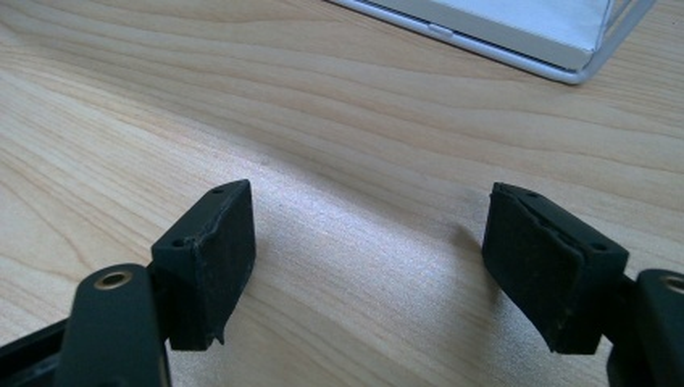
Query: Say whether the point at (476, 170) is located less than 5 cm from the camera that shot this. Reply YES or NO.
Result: NO.
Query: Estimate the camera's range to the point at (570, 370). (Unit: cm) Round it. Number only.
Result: 9
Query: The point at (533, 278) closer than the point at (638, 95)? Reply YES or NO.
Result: YES.
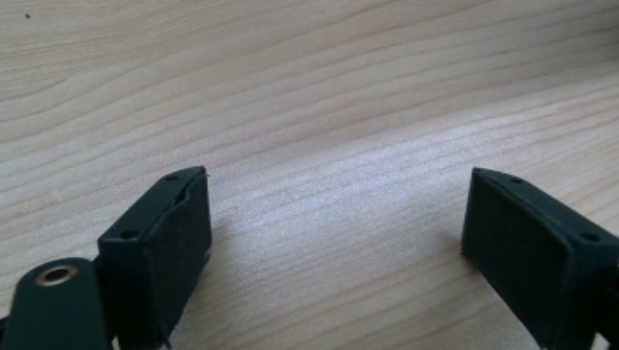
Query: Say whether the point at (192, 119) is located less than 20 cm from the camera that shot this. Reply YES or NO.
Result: YES.
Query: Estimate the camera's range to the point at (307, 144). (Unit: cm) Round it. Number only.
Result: 12
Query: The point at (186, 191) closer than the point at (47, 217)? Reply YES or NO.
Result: YES.
